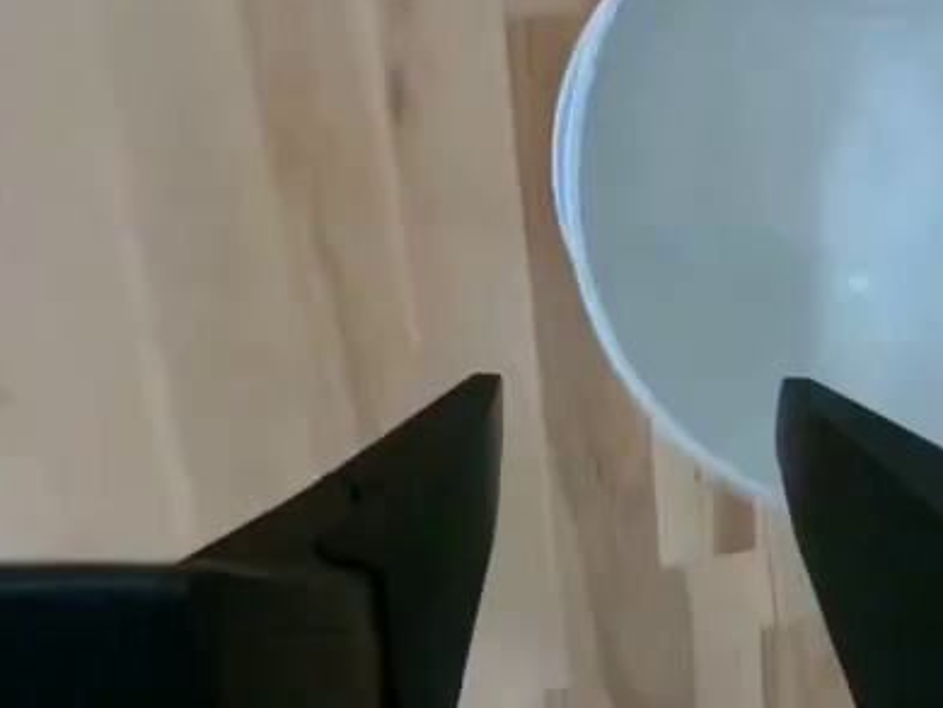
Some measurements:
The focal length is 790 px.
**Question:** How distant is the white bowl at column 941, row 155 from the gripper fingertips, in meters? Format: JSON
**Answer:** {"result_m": 0.170}

